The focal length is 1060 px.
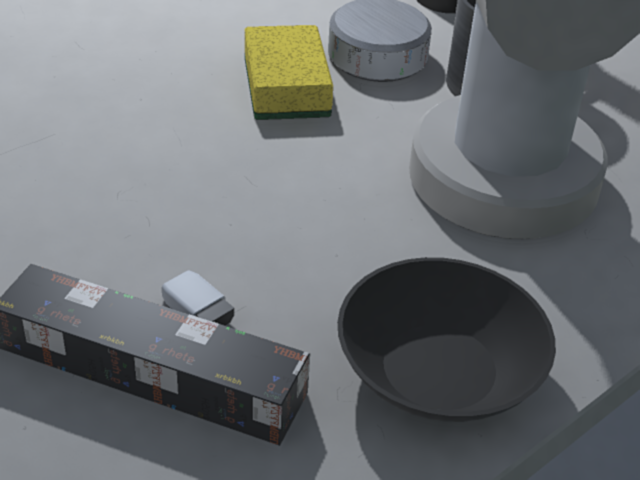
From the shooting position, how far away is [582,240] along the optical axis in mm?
732

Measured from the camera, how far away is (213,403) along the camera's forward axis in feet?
1.917

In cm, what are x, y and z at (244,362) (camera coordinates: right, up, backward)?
(-4.2, -6.8, -58.5)

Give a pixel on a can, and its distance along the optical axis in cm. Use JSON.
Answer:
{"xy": [379, 39], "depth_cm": 85.3}

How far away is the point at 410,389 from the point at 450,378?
0.086ft

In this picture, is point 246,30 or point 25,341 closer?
point 25,341

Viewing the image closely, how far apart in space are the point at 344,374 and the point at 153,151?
0.254 meters

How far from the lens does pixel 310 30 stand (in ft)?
2.850

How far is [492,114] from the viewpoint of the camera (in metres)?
0.701

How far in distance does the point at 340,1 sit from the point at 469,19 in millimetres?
192

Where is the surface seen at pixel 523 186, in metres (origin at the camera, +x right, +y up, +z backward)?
(0.138, 0.036, -0.717)

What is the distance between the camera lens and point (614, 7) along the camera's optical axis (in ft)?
2.046

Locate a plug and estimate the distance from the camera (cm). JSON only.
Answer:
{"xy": [197, 298], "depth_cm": 65.1}

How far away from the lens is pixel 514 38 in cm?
63.2

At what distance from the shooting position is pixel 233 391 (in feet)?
1.873

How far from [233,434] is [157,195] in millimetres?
219

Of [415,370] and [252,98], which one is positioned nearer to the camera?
[415,370]

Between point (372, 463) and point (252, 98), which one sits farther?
point (252, 98)

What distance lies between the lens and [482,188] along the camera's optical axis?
2.341 ft
